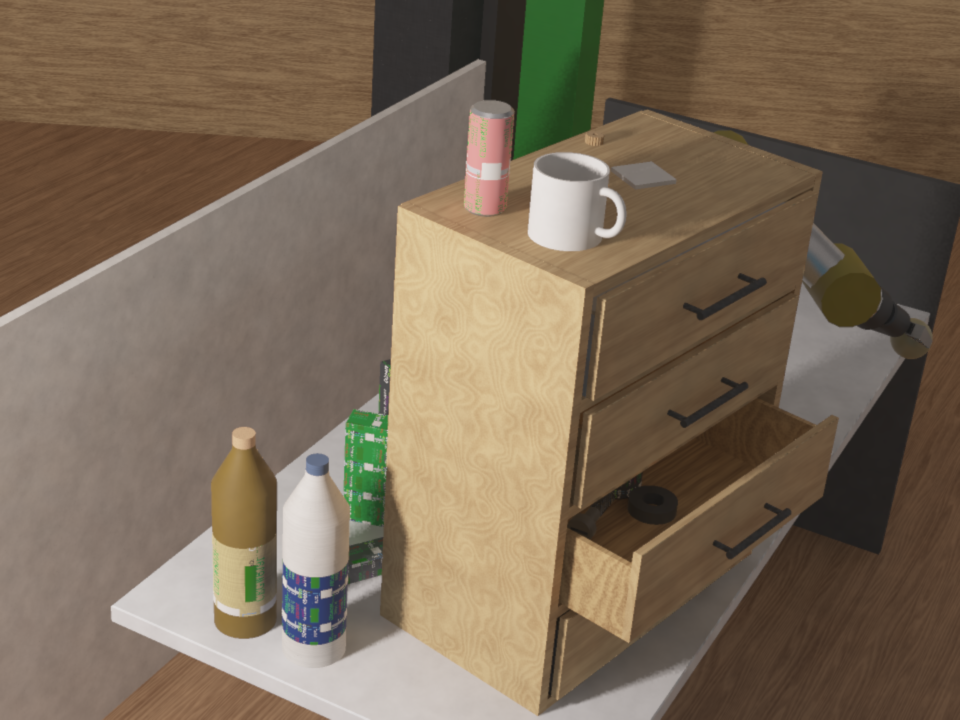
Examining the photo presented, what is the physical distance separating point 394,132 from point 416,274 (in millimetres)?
1310

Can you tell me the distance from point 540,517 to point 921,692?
1.465 m

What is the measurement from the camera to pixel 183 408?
2.858m

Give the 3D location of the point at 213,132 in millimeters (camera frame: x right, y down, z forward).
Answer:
(-895, -764, 5374)

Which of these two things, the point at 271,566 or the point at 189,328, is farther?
the point at 189,328

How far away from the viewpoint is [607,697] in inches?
85.38

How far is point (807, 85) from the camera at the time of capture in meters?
5.270

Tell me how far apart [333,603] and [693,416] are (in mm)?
541

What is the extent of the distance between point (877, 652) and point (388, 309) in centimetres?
124.2

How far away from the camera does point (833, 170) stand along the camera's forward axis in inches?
126.42

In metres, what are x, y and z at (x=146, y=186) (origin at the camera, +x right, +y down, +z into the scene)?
(-1.037, -0.539, 4.974)

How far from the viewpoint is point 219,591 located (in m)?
2.199

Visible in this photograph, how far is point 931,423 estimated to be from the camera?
403.7 cm

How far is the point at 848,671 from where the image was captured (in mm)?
3178

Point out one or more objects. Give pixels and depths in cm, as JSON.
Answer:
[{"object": "bolt", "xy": [590, 517], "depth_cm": 216.6}]

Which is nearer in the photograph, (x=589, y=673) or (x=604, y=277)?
(x=604, y=277)

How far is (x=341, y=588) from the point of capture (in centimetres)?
213.8

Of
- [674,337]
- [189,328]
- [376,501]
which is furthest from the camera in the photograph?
[189,328]
